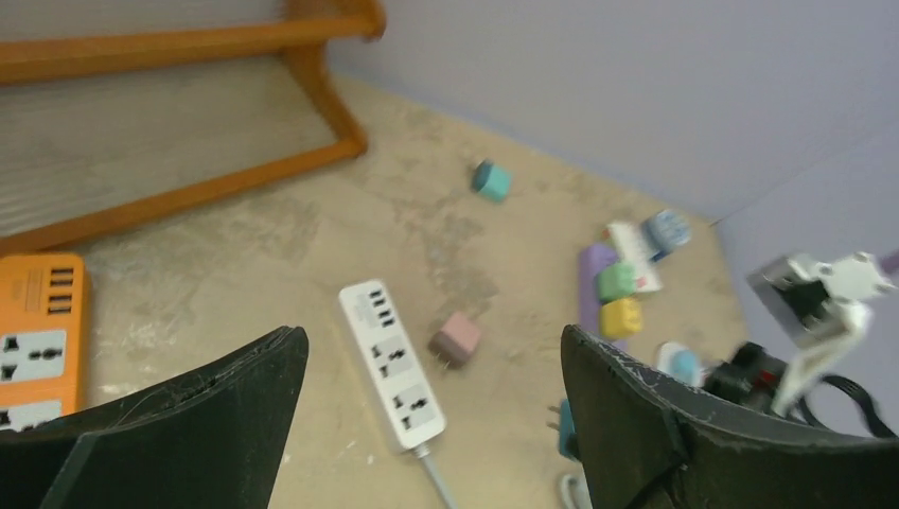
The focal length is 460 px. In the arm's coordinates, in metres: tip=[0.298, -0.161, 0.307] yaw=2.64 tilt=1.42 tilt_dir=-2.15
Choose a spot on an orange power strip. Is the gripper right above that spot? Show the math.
Orange power strip: pixel (45, 280)
Going straight down, the gripper lands at: (283, 463)
Gap right in the picture ≈ -0.194 m
Gap up in the picture ≈ 0.105 m
Picture right, in the arm's axes = (cos(yaw), sin(yaw)) = (cos(2.64), sin(2.64)) = (-0.877, 0.481)
Picture up, in the arm's axes = (-sin(yaw), cos(yaw)) = (-0.481, -0.877)
Move = gap right × picture right + gap up × picture up = -0.194 × (-0.877, 0.481) + 0.105 × (-0.481, -0.877) = (0.120, -0.185) m
New position = tip + move = (0.298, -0.161) + (0.120, -0.185) = (0.418, -0.346) m
Distance to move = √(0.120² + (-0.185)²) = 0.221 m
Lined up (within 0.02 m)? 0.221 ≥ 0.02, so no
